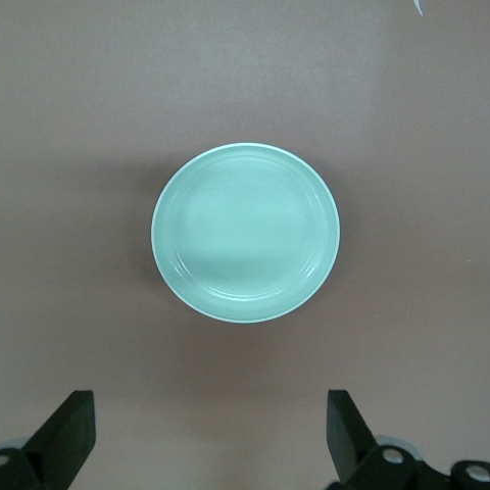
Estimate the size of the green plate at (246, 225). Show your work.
Physical size ≈ 19.6 cm
Edge pixels: (152, 232), (339, 232)
Size in pixels = 339 − 152 = 187 px
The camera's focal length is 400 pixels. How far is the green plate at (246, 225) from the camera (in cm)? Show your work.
Distance = focal length × physical size / size in pixels = 400 × 19.6 / 187 = 41.9 cm
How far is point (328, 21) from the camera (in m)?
0.38
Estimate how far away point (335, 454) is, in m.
0.14
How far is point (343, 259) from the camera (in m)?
0.45
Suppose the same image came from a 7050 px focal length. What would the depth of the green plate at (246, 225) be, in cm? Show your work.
Distance = focal length × physical size / size in pixels = 7050 × 19.6 / 187 = 738.9 cm
